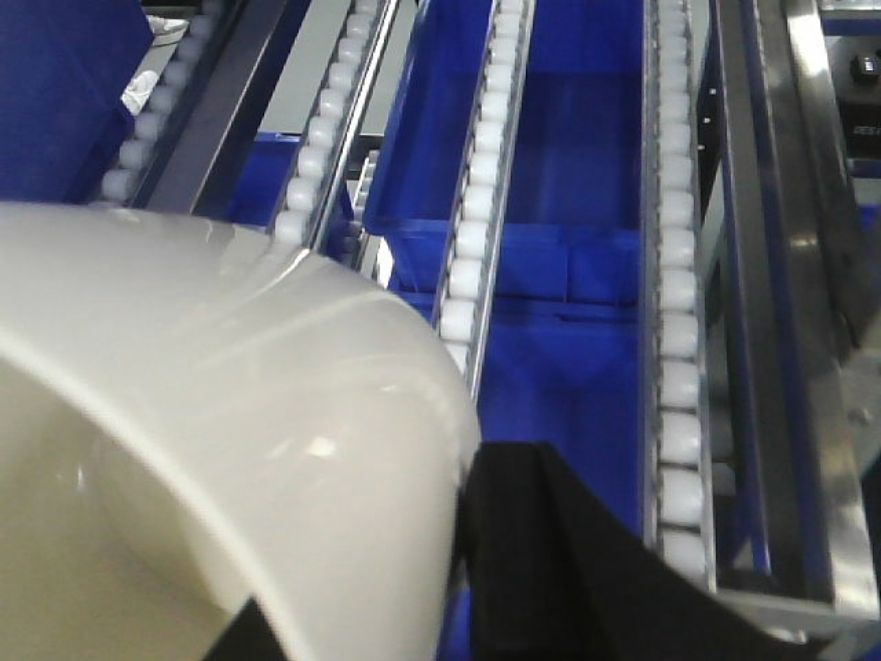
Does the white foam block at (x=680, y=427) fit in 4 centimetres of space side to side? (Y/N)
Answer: Y
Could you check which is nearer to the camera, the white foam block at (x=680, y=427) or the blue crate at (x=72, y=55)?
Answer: the white foam block
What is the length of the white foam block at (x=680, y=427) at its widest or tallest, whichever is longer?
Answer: approximately 3.1 centimetres
